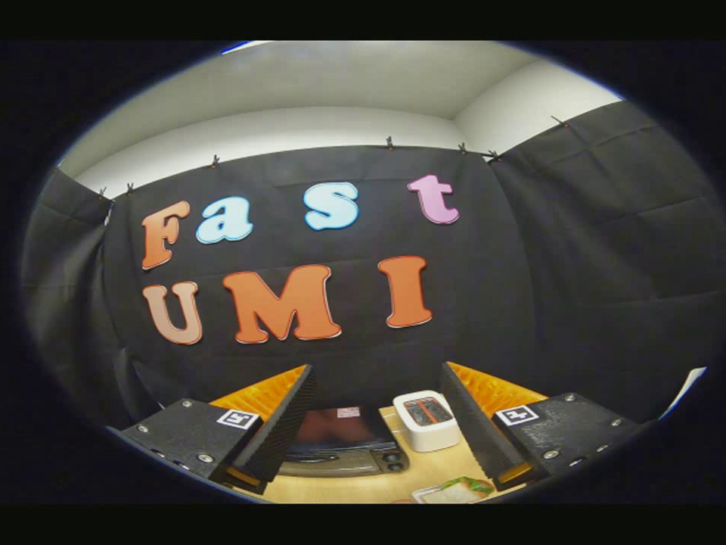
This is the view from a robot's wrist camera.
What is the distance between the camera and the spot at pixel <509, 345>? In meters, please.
Looks like 0.867 meters.
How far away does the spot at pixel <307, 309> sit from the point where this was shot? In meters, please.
Depth: 0.804 meters.
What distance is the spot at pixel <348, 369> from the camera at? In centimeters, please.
Around 77.6 centimeters.
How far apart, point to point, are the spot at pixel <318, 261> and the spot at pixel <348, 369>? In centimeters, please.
Approximately 43.5 centimeters.
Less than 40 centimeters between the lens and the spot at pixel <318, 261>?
no
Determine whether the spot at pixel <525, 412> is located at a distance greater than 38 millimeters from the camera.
yes
